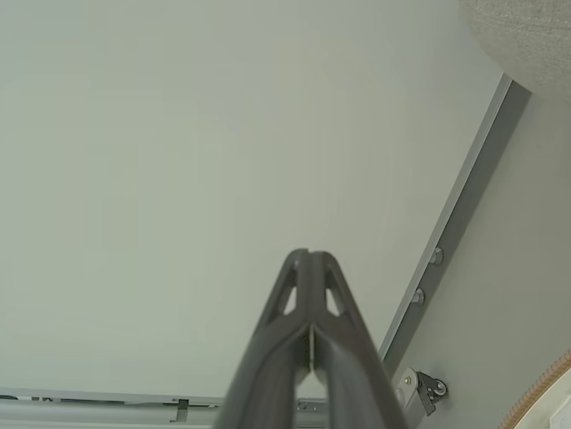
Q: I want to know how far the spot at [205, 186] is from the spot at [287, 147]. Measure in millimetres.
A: The spot at [205, 186] and the spot at [287, 147] sit about 148 mm from each other.
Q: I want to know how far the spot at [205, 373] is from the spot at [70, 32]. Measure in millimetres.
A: The spot at [205, 373] and the spot at [70, 32] sit about 671 mm from each other.
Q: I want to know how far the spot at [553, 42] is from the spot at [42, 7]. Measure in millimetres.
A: The spot at [553, 42] and the spot at [42, 7] sit about 584 mm from each other.
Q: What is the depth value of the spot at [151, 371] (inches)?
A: Relative to the camera, the spot at [151, 371] sits at a depth of 33.2 in.
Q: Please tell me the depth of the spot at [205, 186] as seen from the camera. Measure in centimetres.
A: The distance between the lens and the spot at [205, 186] is 67.3 cm.
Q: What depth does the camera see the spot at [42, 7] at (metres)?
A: The spot at [42, 7] has a depth from the camera of 0.535 m.
